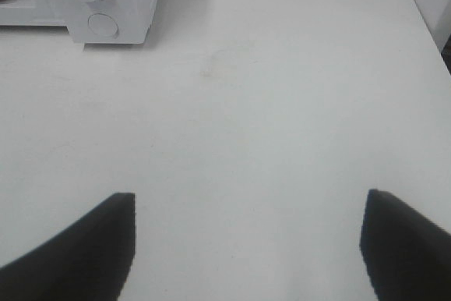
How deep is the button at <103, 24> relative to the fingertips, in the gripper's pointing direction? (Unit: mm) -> About 397 mm.
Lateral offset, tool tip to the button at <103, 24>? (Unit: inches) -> Left by 6.8 in.
